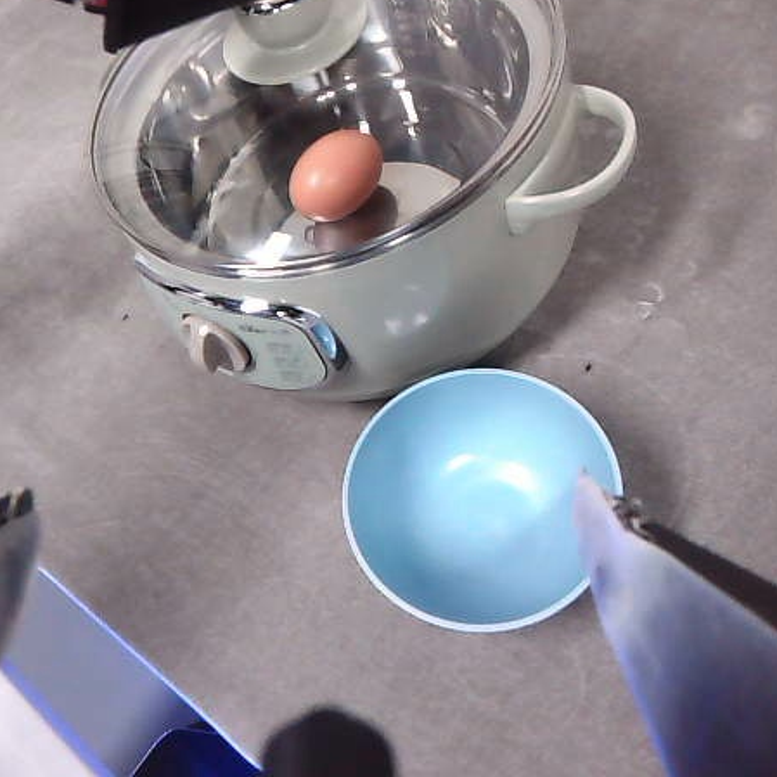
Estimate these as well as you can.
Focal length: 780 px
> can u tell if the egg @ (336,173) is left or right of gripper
right
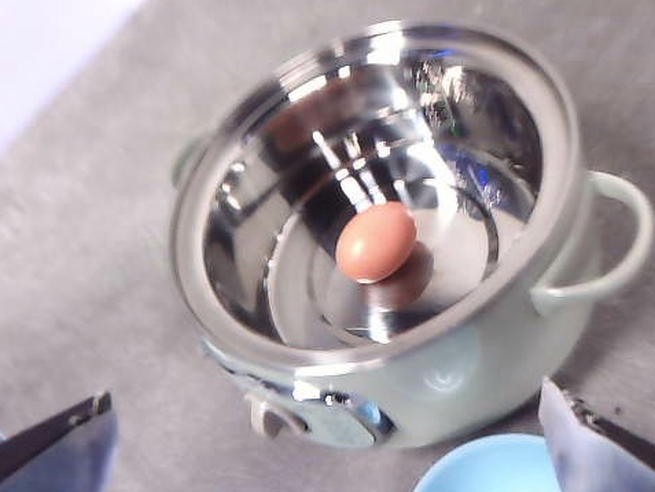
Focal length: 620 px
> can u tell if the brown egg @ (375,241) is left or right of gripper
right
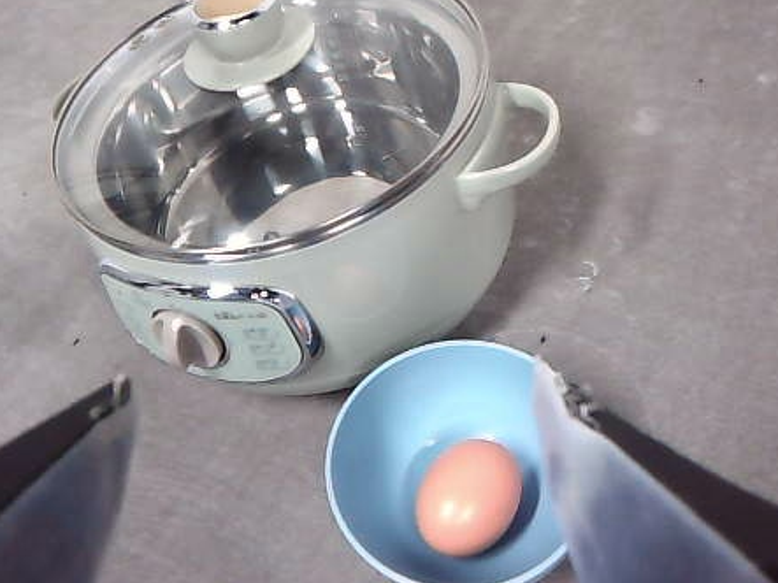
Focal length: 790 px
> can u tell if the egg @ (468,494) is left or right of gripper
right
